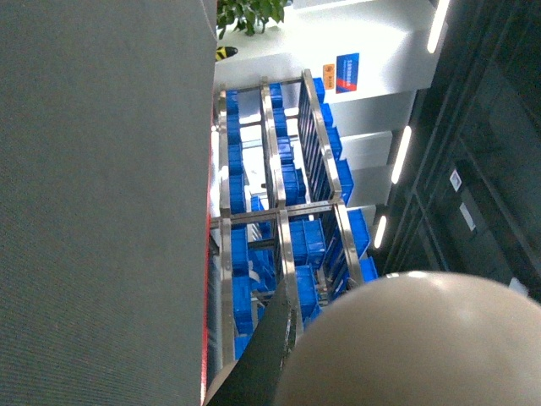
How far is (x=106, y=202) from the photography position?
34.9cm

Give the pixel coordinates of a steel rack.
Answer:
(282, 245)

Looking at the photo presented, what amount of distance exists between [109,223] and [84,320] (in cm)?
10.2

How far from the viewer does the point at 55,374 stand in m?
0.24

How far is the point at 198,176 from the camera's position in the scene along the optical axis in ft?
2.44

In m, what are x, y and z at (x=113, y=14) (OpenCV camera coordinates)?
(-0.211, -0.251, 0.429)

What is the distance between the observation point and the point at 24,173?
0.24 metres

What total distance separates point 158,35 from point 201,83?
0.30m

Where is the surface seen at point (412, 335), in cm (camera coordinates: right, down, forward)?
(2.8, 2.6, 7.0)

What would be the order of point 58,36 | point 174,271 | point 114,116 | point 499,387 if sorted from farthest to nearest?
1. point 174,271
2. point 114,116
3. point 58,36
4. point 499,387

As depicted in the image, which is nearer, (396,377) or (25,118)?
(396,377)

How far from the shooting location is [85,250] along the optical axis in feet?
0.99

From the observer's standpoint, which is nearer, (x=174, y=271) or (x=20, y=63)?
(x=20, y=63)

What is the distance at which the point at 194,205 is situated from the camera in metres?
0.68

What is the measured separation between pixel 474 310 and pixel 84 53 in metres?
0.41

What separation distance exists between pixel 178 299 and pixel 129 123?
0.863 ft

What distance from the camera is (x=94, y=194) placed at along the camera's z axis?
32.8cm

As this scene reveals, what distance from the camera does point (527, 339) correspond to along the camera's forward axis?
0.214 ft
